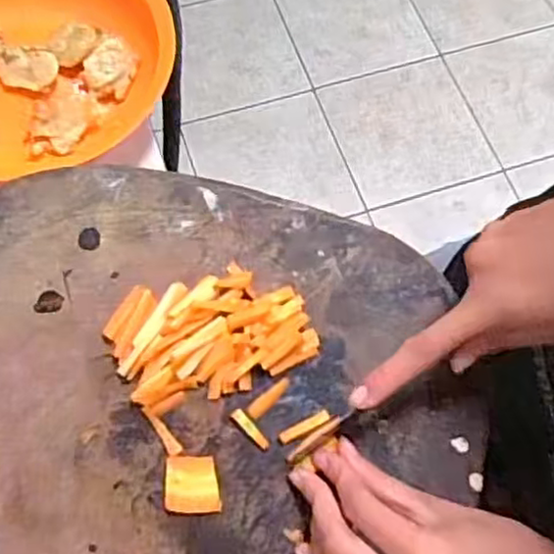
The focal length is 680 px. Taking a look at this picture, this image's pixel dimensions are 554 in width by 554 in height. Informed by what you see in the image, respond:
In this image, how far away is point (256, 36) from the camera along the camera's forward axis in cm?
145.0

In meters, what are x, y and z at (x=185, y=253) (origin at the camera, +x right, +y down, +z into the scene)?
(-0.053, -0.014, 0.393)

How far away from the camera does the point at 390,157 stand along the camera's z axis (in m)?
1.396

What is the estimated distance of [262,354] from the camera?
0.371 meters

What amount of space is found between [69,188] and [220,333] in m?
0.129

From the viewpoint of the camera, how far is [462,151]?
1408 millimetres

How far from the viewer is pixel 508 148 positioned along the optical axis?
1414 millimetres

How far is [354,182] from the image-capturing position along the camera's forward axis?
1365 millimetres

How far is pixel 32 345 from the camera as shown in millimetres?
368

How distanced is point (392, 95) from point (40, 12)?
3.461 feet

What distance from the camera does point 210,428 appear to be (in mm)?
363

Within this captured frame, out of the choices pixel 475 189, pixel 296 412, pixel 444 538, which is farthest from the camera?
pixel 475 189

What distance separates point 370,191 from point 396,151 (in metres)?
0.113

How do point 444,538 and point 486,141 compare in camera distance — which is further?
point 486,141

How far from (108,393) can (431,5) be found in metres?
1.412

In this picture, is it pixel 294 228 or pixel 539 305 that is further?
pixel 294 228

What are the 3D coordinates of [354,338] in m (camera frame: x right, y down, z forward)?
(0.042, 0.034, 0.385)

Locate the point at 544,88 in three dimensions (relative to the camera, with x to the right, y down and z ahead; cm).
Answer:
(56.4, -39.9, 146.1)

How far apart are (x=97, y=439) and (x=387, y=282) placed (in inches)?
7.15

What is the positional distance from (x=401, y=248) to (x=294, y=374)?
98mm

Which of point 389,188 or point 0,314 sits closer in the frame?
point 0,314

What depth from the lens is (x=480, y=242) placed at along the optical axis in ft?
1.117

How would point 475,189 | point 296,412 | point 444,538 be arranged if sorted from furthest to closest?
point 475,189, point 296,412, point 444,538
